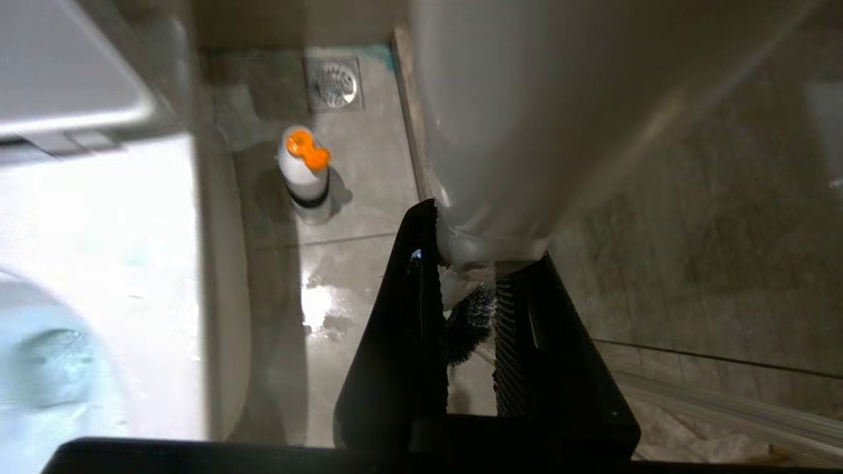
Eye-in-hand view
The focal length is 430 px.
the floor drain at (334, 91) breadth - 3.7 in
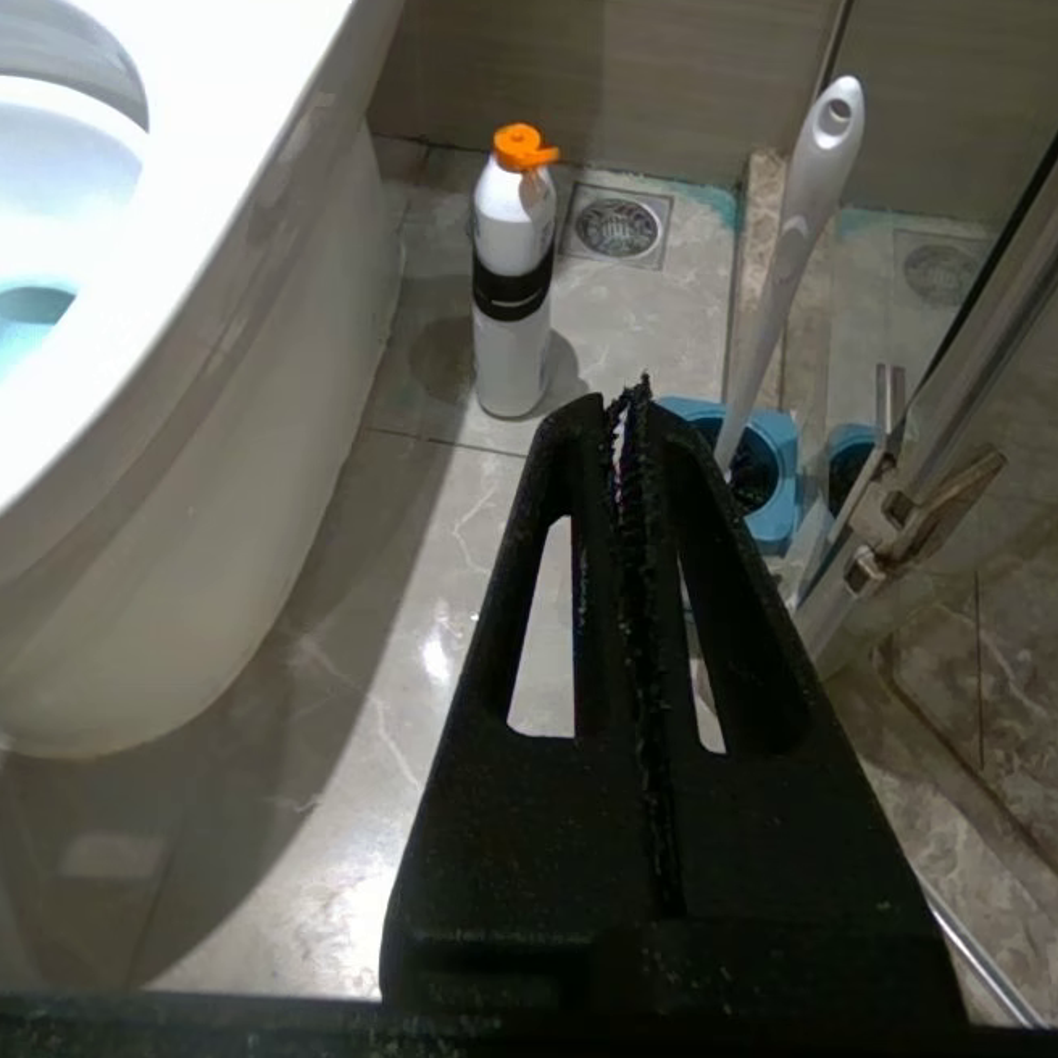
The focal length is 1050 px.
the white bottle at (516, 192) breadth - 2.2 in
